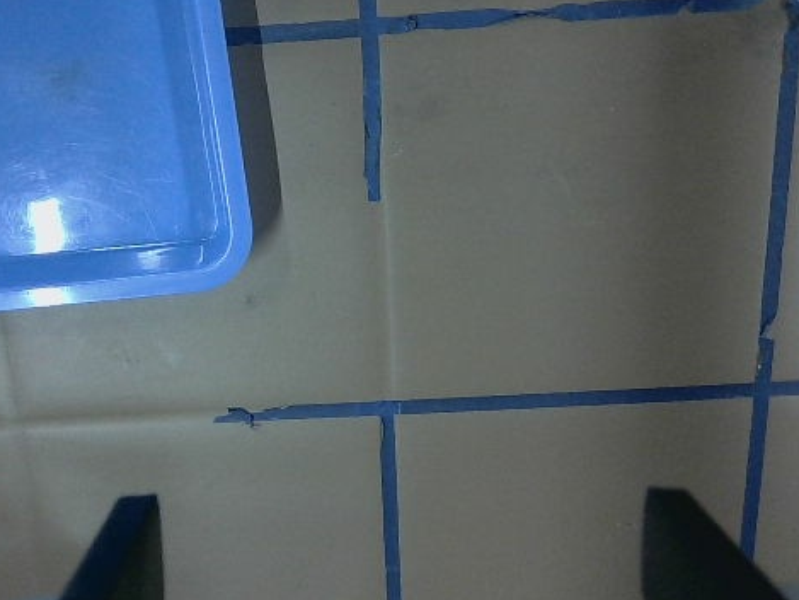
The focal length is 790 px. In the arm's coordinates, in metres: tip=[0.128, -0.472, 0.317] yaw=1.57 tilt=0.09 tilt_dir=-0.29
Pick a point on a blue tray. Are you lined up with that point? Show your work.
Blue tray: at (16, 138)
Spot straight below the gripper: (374, 212)
Gap right in the image ≈ -0.212 m
Gap up in the image ≈ 0.049 m
Image right, in the arm's axes = (cos(yaw), sin(yaw)) = (cos(1.57), sin(1.57)) = (0.001, 1.000)
Image up, in the arm's axes = (-sin(yaw), cos(yaw)) = (-1.000, 0.001)
Move = gap right · image right + gap up · image up = -0.212 · (0.001, 1.000) + 0.049 · (-1.000, 0.001) = (-0.049, -0.212) m
New position = tip + move = (0.128, -0.472) + (-0.049, -0.212) = (0.079, -0.684) m
Length of the move = √((-0.049)² + (-0.212)²) = 0.218 m
Lined up (within 0.02 m)? 0.218 ≥ 0.02, so no
